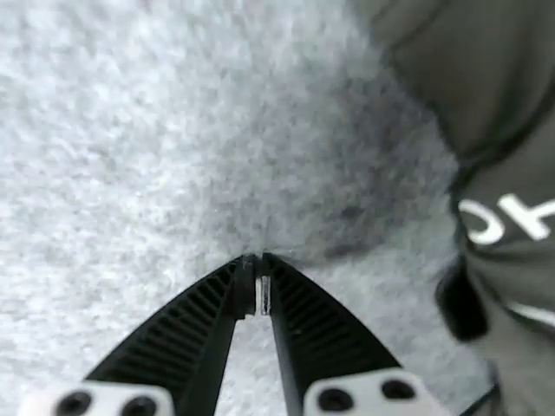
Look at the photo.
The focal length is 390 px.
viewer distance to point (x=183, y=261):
4.4 inches
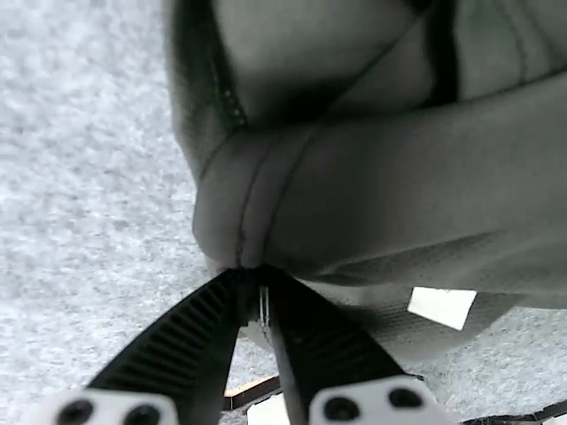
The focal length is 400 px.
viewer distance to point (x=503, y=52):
3.8 inches
